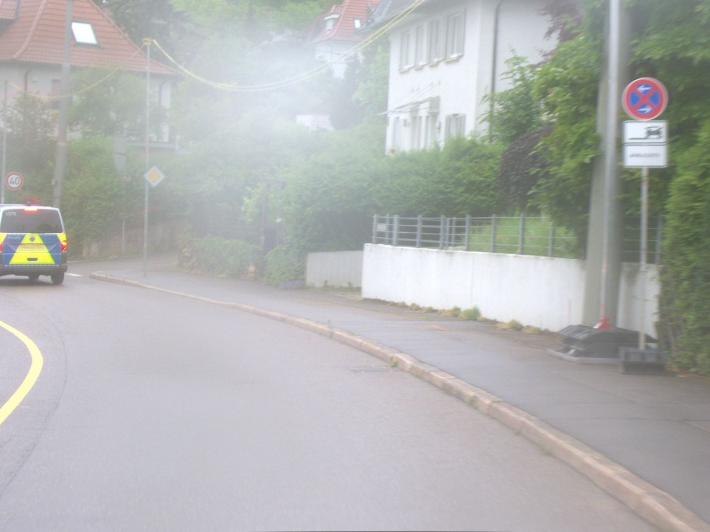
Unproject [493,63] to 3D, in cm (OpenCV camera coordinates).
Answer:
(359, -520, 3924)

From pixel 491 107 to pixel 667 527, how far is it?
3217 centimetres

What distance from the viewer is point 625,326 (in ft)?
52.9

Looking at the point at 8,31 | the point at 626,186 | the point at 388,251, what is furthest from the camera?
the point at 8,31

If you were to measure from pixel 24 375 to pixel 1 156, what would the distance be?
38446 mm

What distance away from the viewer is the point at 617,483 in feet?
28.8

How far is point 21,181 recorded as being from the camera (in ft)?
171

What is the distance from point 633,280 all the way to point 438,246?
1199cm

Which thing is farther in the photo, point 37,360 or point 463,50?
point 463,50

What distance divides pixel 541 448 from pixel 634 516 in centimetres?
233

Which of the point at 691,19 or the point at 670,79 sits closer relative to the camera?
the point at 691,19

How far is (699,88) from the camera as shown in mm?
16460

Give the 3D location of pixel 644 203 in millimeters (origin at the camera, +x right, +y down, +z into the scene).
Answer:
(3210, -690, 16851)

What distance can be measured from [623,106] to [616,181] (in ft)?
6.00

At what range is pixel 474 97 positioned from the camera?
4126 centimetres

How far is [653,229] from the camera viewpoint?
17501mm

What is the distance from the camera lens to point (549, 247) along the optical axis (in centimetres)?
2099

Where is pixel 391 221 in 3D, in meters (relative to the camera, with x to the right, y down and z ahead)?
(0.81, -1.00, 34.39)

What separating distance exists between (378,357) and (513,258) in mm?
5094

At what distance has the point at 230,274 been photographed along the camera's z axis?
39530 millimetres

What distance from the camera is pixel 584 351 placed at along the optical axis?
52.8ft

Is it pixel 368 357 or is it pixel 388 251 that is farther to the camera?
pixel 388 251

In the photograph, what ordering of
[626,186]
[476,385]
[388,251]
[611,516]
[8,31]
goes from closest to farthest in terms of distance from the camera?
[611,516] → [476,385] → [626,186] → [388,251] → [8,31]
